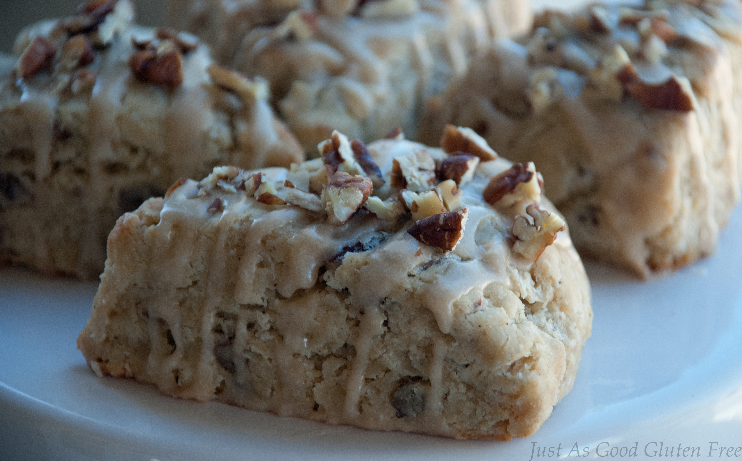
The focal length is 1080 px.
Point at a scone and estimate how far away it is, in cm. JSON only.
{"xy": [352, 290], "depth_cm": 18.4}
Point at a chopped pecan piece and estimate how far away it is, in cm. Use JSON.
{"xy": [664, 94], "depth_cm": 23.3}
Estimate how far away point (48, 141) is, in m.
0.221
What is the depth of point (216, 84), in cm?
22.8
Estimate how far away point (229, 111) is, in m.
0.229
